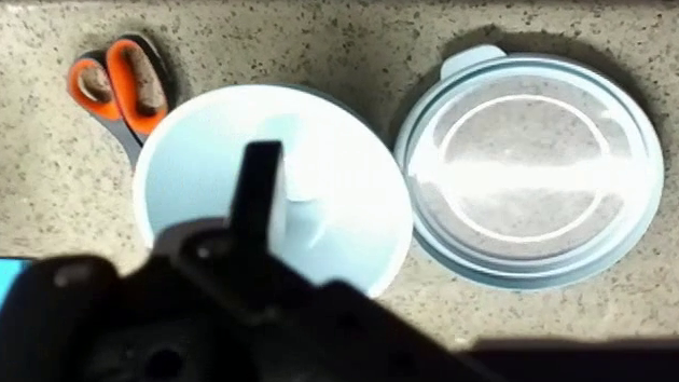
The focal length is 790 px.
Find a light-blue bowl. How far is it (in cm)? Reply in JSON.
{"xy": [319, 191], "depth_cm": 57.9}
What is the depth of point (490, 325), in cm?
63.4
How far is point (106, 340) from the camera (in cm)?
10.3
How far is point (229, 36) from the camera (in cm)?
55.3
